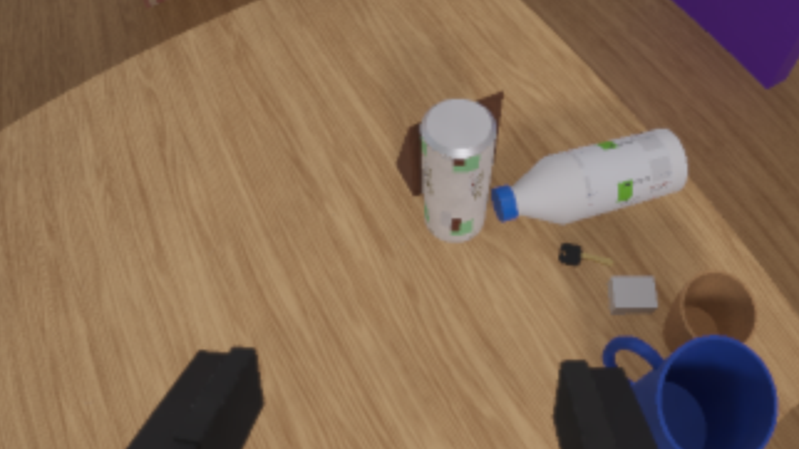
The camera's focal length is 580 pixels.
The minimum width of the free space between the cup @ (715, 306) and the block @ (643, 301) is 1.0 cm.
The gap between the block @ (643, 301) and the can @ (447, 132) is 12.0 cm.
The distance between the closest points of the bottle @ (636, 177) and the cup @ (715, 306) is 9.0 cm.
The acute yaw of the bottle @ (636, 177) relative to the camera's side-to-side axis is 15 deg.
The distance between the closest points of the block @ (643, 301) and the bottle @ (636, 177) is 5.6 cm.
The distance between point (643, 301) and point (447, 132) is 21.8 cm.
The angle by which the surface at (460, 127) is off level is 0 deg.
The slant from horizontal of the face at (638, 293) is 2 deg.
